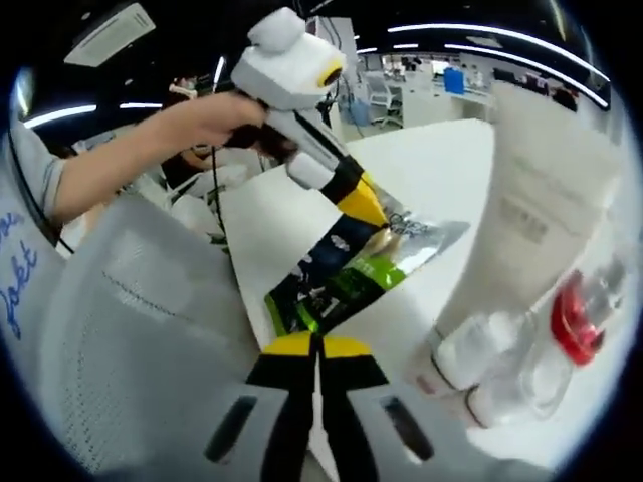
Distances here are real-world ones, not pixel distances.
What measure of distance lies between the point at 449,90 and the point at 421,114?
544mm

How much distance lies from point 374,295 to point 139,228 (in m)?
0.239

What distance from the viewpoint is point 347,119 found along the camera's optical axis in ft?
10.197

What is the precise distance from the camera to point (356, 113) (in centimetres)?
290.8

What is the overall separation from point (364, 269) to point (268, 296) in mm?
108

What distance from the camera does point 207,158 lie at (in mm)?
1376

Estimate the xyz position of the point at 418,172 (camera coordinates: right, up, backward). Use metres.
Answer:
(0.187, 0.128, -0.355)

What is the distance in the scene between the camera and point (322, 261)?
190 millimetres

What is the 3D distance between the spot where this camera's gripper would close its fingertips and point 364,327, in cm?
5.8

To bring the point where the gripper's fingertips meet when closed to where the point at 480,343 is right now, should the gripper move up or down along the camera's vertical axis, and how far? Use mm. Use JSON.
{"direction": "up", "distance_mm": 21}

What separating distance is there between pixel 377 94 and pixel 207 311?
11.476 feet

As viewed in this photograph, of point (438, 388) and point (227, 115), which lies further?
point (227, 115)

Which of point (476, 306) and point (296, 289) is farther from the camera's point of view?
point (296, 289)

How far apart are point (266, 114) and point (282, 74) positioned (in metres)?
0.033

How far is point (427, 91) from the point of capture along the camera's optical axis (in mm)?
1860

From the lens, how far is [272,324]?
19.0cm

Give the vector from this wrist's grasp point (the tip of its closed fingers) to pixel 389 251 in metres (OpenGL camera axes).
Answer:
(0.042, 0.046, -0.027)

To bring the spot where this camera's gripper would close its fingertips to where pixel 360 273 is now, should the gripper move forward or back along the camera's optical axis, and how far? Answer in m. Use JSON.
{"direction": "forward", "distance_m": 0.028}

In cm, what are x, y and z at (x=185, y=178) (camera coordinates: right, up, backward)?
(-90.1, 41.4, -116.9)

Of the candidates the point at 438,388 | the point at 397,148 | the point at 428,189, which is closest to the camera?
the point at 438,388

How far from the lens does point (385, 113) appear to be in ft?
9.189

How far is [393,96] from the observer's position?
246.3 centimetres

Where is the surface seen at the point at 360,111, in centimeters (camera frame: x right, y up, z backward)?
(63.8, 201.6, -285.0)

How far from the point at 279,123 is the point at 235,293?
196 mm

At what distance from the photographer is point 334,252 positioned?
0.619 ft

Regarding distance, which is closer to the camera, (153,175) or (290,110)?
(290,110)

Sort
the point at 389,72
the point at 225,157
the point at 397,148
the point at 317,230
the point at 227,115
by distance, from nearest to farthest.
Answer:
the point at 227,115 < the point at 317,230 < the point at 397,148 < the point at 225,157 < the point at 389,72
